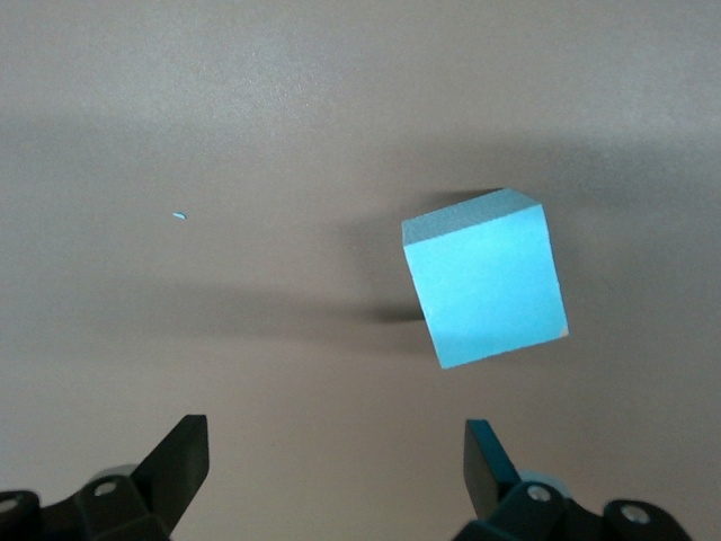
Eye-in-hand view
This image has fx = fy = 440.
Where in the image can you see a light blue cube? Answer: [486, 277]
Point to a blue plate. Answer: not in this picture
